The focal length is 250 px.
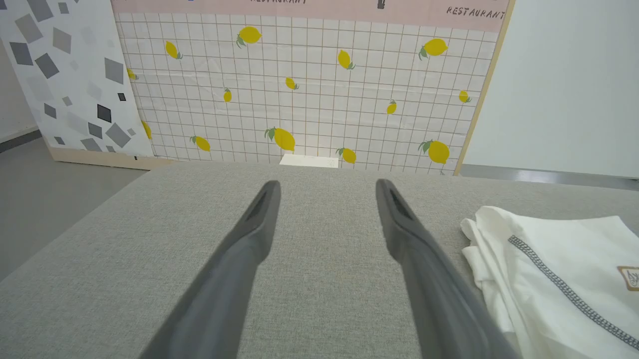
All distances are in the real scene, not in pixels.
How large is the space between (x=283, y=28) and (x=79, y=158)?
1.16 meters

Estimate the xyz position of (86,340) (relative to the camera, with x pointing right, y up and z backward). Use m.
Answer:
(-0.181, -0.134, -0.179)

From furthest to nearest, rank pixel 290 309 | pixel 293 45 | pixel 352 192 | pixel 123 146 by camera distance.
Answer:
1. pixel 123 146
2. pixel 293 45
3. pixel 352 192
4. pixel 290 309

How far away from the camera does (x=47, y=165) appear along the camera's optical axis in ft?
3.80

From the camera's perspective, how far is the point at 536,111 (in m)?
1.01

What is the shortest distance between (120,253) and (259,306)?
171 mm

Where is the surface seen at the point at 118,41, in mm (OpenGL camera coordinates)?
(-707, 458, -845)

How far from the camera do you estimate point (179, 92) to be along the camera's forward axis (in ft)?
3.02

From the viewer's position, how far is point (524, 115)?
1029mm

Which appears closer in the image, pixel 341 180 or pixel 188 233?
pixel 188 233

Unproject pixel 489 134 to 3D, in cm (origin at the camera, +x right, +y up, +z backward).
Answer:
(77.2, 16.1, -108.2)

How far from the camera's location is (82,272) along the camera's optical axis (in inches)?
9.20

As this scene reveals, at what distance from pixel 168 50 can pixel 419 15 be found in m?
0.84

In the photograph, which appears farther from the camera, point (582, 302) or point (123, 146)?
point (123, 146)

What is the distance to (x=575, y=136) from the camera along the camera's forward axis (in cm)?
104.8

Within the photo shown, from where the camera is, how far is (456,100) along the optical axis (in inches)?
33.14

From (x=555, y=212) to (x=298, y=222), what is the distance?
1.232 feet

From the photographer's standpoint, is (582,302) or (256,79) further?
(256,79)

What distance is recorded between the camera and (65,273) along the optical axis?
0.759ft

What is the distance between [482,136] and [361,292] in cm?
114.9

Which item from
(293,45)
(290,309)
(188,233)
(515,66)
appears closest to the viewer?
(290,309)

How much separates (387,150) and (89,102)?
1.23 m

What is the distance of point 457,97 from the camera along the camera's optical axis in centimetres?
83.7
